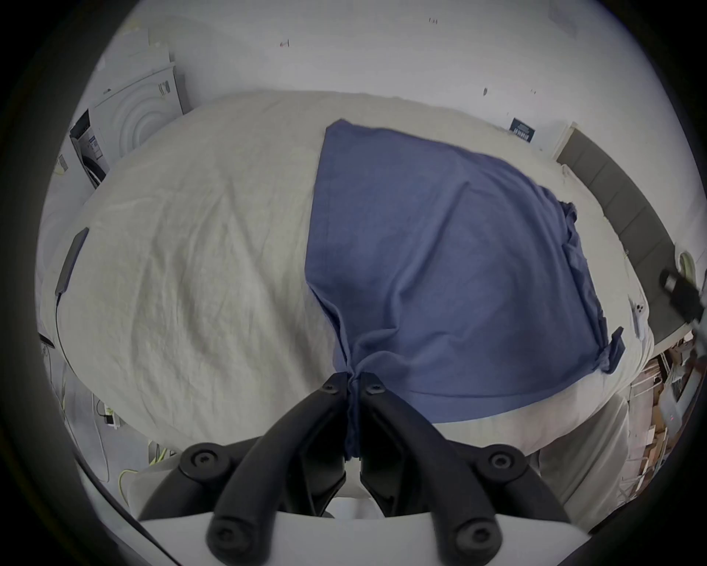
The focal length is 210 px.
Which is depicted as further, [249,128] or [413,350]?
[249,128]

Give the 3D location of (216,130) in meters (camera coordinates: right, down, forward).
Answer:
(-0.350, -0.390, 0.358)

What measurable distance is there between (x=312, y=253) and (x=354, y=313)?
76 millimetres

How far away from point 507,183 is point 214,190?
528 millimetres

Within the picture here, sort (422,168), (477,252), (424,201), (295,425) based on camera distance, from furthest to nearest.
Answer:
(422,168) → (424,201) → (477,252) → (295,425)

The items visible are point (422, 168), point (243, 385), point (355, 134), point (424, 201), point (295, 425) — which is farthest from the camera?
point (355, 134)

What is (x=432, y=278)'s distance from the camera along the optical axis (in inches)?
7.74

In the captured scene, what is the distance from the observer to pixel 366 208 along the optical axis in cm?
23.9

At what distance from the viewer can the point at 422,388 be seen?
14.7cm

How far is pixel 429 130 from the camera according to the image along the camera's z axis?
43.4cm

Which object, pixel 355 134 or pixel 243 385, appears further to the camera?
pixel 355 134

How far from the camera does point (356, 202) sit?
0.797 ft

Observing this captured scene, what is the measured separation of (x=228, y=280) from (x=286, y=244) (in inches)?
2.79

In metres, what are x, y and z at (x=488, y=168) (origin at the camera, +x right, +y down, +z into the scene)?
(0.282, -0.243, 0.336)

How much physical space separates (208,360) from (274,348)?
6.4 cm

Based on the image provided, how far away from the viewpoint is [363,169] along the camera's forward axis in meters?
0.284

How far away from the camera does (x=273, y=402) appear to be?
0.463ft

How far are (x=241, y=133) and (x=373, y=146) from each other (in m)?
0.296

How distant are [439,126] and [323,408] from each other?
72.1 cm

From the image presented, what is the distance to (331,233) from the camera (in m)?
0.217

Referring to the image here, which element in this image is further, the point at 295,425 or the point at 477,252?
the point at 477,252

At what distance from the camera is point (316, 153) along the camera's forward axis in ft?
0.991

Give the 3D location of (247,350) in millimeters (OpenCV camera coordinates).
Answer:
(-90, 57, 157)
